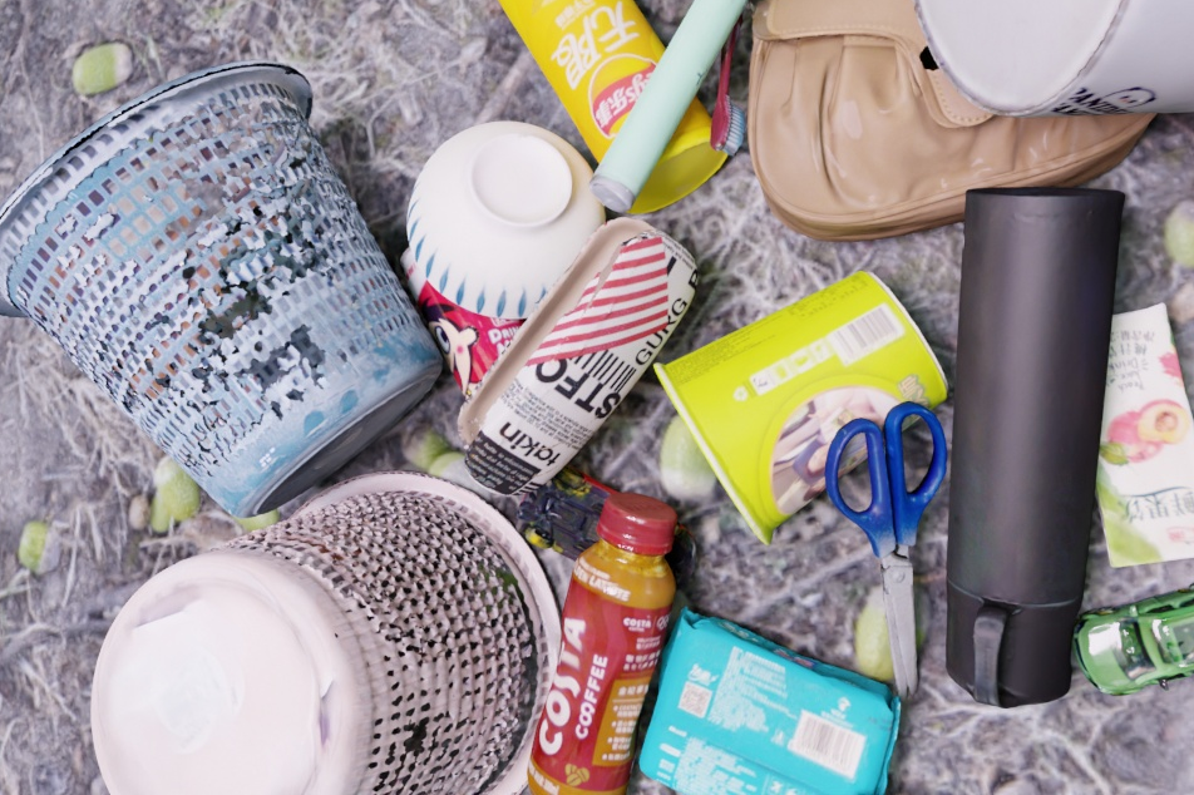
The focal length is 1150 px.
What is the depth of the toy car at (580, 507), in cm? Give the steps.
Opposite edges: (523, 499), (696, 563)
True span across the view ~ 10.7 cm
Span in pixels = sqrt((696 - 523)**2 + (563 - 499)**2) = 184 px
Depth = focal length * true span / span in pixels = 1150 * 10.7 / 184 = 66.9 cm
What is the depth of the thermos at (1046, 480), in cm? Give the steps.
Opposite edges: (1043, 188), (1013, 707)
True span across the view ~ 24.4 cm
Span in pixels = sqrt((1043 - 1013)**2 + (707 - 188)**2) = 520 px
Depth = focal length * true span / span in pixels = 1150 * 24.4 / 520 = 54.0 cm
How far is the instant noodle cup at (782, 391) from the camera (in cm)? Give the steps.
Opposite edges: (705, 456), (916, 324)
True span across the view ~ 13.0 cm
Span in pixels = sqrt((916 - 705)**2 + (456 - 324)**2) = 249 px
Depth = focal length * true span / span in pixels = 1150 * 13.0 / 249 = 60.0 cm
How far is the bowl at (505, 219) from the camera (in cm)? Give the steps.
Opposite edges: (559, 136), (439, 293)
True span across the view ~ 11.3 cm
Span in pixels = sqrt((559 - 439)**2 + (293 - 136)**2) = 198 px
Depth = focal length * true span / span in pixels = 1150 * 11.3 / 198 = 65.6 cm
